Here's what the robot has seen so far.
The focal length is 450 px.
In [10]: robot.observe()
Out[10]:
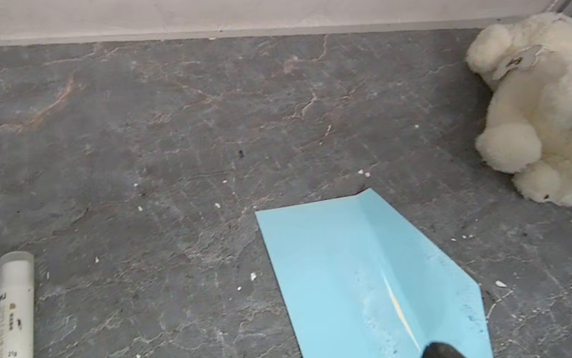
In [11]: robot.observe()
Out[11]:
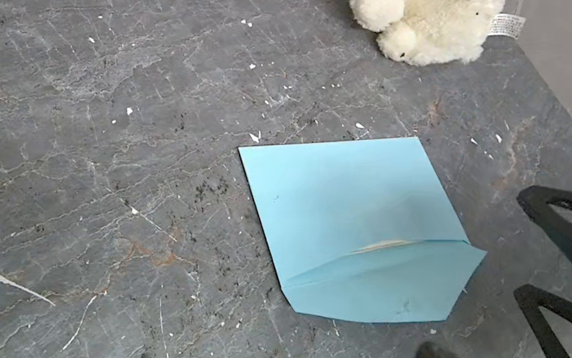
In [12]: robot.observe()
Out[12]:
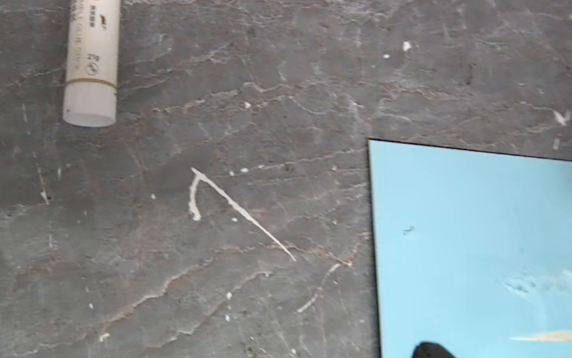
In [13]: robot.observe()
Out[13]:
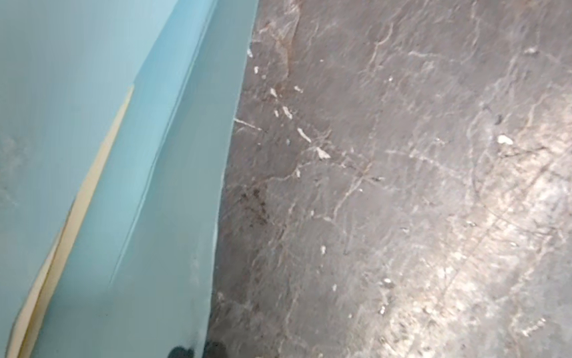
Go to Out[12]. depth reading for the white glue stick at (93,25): 20 centimeters
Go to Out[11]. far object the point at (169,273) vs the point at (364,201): the point at (364,201)
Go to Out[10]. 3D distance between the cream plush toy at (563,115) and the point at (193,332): 39 centimeters
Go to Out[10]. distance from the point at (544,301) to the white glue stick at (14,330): 46 centimeters
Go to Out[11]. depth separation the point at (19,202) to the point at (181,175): 7 centimeters
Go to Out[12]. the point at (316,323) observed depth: 25 centimeters
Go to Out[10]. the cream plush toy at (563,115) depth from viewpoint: 48 centimeters
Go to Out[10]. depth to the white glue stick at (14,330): 29 centimeters
